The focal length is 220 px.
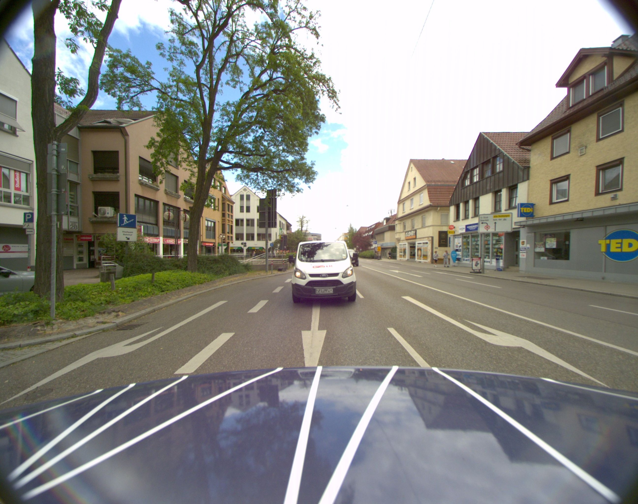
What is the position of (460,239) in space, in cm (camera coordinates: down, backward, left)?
(-149, -2224, -1396)

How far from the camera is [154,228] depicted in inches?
810

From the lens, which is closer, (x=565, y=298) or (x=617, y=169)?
(x=565, y=298)

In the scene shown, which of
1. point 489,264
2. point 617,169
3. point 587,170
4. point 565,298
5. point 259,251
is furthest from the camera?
point 259,251

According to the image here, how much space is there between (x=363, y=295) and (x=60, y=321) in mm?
8202

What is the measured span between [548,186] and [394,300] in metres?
14.2

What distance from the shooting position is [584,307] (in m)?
6.57

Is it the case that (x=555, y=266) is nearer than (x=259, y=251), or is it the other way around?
(x=555, y=266)

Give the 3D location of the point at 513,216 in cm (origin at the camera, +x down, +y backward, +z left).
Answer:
(-268, -1604, -1380)

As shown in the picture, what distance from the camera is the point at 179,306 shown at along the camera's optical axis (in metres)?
7.32

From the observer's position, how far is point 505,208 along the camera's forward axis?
1667 cm

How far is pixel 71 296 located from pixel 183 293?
111 inches

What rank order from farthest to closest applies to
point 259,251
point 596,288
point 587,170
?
1. point 259,251
2. point 587,170
3. point 596,288

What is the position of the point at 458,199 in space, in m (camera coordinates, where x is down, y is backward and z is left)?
(-5.54, -22.47, -13.82)

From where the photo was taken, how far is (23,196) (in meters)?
13.5

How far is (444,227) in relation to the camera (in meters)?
27.4

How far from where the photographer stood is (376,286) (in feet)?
34.7

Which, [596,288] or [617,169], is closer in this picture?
[596,288]

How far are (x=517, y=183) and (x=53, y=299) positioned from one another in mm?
23441

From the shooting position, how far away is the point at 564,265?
12632 mm

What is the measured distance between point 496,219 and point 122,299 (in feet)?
63.9

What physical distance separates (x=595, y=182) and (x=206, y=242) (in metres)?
37.7

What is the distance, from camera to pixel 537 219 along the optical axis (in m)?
14.2
